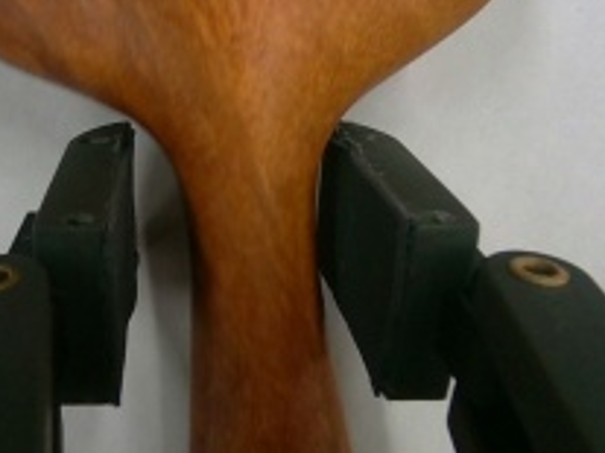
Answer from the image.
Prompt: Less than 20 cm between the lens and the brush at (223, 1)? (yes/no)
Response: yes

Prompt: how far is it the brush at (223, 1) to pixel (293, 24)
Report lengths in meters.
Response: My estimate is 0.009 m.

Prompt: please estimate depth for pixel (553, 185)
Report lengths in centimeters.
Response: I'd estimate 12.3 cm.

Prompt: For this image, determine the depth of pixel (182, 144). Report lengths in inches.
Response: I'd estimate 3.0 in.

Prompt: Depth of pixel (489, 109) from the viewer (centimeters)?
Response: I'd say 12.1 cm.

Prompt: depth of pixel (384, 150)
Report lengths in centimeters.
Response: Approximately 8.8 cm.

